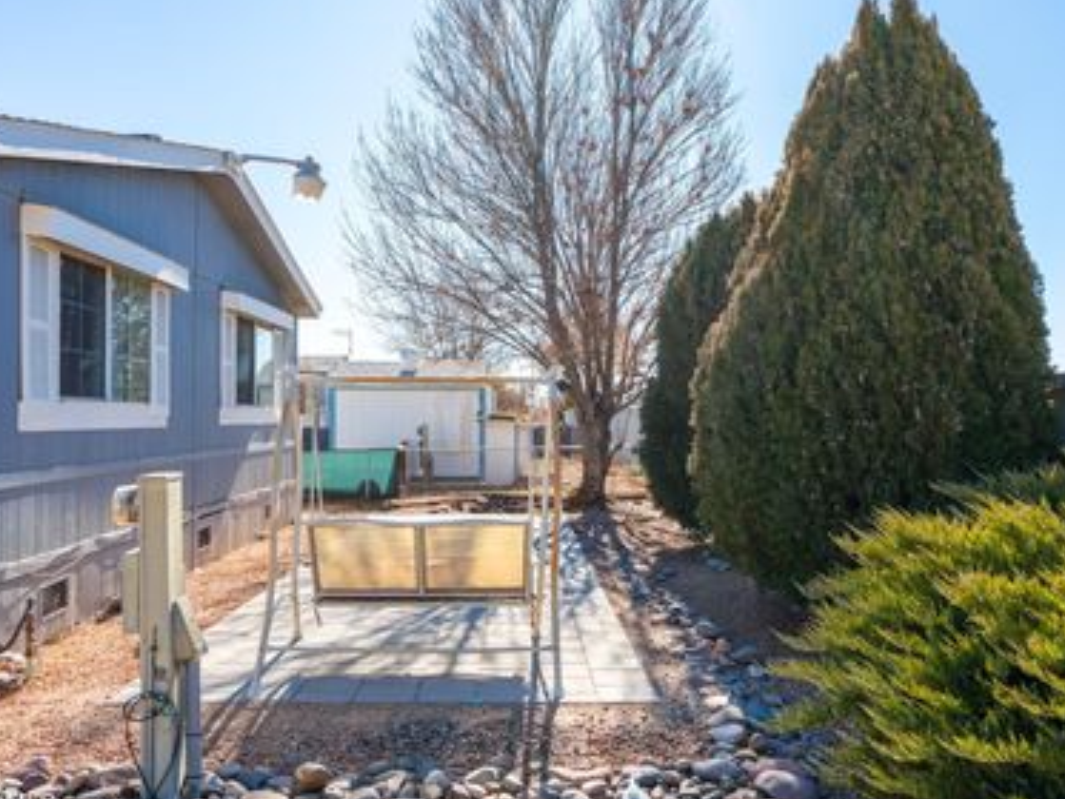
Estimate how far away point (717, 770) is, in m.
3.31
